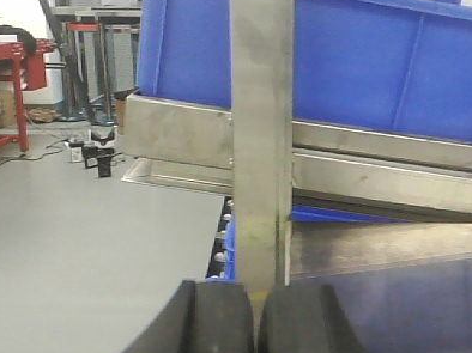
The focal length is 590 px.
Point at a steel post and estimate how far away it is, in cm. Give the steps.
Pixel: (262, 104)
Endpoints: (231, 124), (291, 124)
Span in the image = 291 - 231 = 60 px
True span: about 6.2 cm
Depth = focal length * true span / span in the image = 590 * 6.2 / 60 = 61.0 cm
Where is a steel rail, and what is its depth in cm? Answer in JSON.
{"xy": [409, 157], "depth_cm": 67.5}
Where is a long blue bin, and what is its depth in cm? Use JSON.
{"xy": [409, 56], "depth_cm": 68.0}
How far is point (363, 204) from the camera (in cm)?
66.0
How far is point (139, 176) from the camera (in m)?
0.722
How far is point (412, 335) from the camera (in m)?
0.406
